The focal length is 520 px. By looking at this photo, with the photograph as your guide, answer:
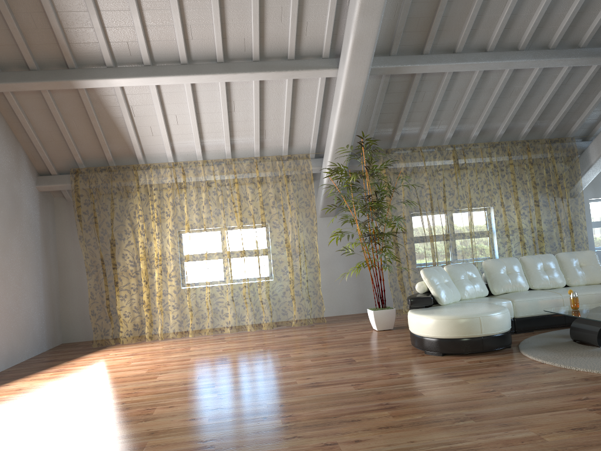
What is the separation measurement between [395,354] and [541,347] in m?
1.31

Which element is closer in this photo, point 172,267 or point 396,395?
point 396,395

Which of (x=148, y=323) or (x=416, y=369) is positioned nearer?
(x=416, y=369)

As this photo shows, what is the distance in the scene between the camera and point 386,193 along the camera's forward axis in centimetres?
647

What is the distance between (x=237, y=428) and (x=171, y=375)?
1972 millimetres

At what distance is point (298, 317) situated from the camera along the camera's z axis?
13.7 metres

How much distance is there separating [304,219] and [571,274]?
8618mm

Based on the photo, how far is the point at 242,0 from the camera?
18.5 ft

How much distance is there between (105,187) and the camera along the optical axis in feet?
53.3

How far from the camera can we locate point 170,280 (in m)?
15.4

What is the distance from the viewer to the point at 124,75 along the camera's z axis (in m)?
6.03

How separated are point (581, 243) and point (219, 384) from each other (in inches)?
461

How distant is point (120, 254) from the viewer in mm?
16016

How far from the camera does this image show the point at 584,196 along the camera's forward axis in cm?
929

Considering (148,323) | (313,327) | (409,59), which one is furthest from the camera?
(148,323)

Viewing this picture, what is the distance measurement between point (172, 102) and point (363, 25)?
2.74 metres

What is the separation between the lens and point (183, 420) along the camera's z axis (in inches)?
137

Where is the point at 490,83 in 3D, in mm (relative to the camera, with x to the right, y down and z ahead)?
(2649, -1978, 7263)

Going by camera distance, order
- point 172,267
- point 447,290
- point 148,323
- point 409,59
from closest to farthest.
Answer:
point 447,290 < point 409,59 < point 172,267 < point 148,323

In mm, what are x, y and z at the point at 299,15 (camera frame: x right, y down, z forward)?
(-17, -2373, 5888)

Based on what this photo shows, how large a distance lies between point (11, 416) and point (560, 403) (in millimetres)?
3885

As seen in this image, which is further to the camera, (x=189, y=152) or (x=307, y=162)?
(x=307, y=162)

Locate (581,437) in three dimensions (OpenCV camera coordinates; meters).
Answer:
(1.41, 1.06, 2.60)
